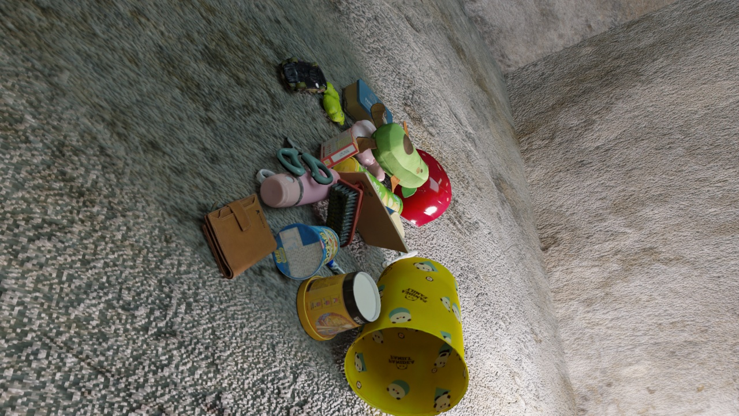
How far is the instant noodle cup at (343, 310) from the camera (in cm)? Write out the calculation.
Edges: (296, 306), (380, 306)
True span across the view ≈ 15.3 cm
Apparent span = 380 - 296 = 84 px
Focal length ≈ 530 px
Depth = focal length · true span / apparent span = 530 · 15.3 / 84 = 96.5 cm
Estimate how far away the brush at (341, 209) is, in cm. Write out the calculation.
Edges: (351, 184), (340, 246)
True span across the view ≈ 12.8 cm
Apparent span = √((351 - 340)² + (246 - 184)²) = 63 px
Depth = focal length · true span / apparent span = 530 · 12.8 / 63 = 107.7 cm
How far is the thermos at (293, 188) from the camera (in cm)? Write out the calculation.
Edges: (256, 176), (339, 177)
True span across the view ≈ 15.9 cm
Apparent span = √((339 - 256)² + (177 - 176)²) = 83 px
Depth = focal length · true span / apparent span = 530 · 15.9 / 83 = 101.5 cm
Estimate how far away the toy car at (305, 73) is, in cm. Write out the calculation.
Edges: (280, 75), (324, 75)
True span across the view ≈ 9.6 cm
Apparent span = 324 - 280 = 44 px
Depth = focal length · true span / apparent span = 530 · 9.6 / 44 = 115.6 cm
